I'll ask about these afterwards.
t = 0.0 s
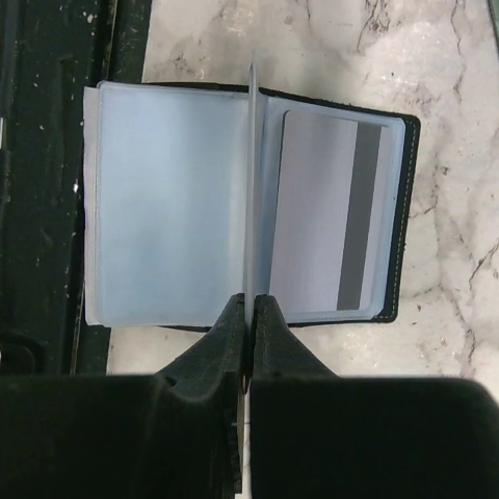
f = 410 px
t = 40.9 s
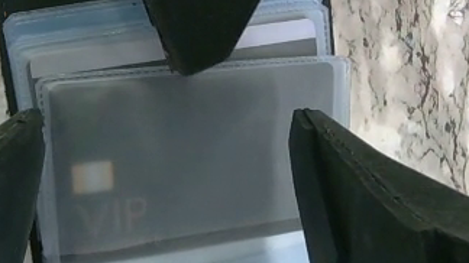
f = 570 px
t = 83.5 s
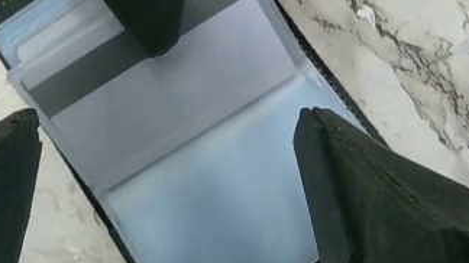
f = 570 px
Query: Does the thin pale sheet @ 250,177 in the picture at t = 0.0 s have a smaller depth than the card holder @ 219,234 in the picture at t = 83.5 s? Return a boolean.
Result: True
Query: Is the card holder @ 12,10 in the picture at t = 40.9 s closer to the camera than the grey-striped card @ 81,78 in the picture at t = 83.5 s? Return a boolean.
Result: True
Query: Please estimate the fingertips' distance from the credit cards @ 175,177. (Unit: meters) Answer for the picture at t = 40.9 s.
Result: 0.025 m
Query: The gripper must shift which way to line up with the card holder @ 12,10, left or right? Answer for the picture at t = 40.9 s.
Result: Left
